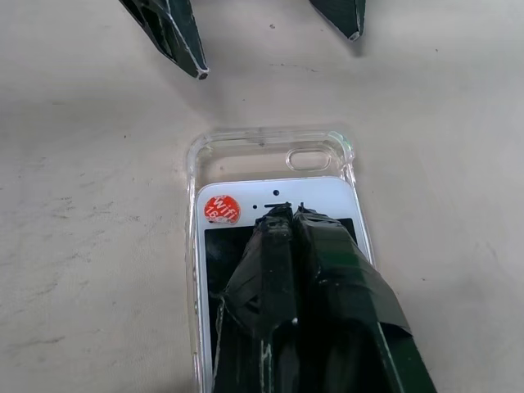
round red sticker pixel: (221,210)
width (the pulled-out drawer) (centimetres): not in view
range to the white smartphone seen at (328,197) (centimetres): 10.9
